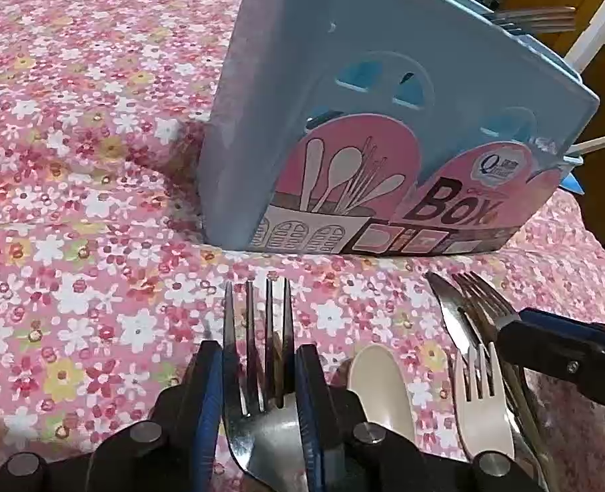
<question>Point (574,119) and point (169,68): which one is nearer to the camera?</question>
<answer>Point (574,119) is nearer the lens.</answer>
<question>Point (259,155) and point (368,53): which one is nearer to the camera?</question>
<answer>Point (368,53) is nearer the lens.</answer>
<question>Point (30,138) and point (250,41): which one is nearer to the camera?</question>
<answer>Point (250,41) is nearer the lens.</answer>
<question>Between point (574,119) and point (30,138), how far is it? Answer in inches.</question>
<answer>Close to 9.2 inches.</answer>
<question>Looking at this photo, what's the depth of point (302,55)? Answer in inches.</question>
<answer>I'd estimate 4.1 inches.</answer>
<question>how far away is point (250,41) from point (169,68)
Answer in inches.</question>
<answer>Somewhere around 4.4 inches.</answer>
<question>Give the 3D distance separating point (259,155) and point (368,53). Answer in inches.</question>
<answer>1.9 inches or so.</answer>
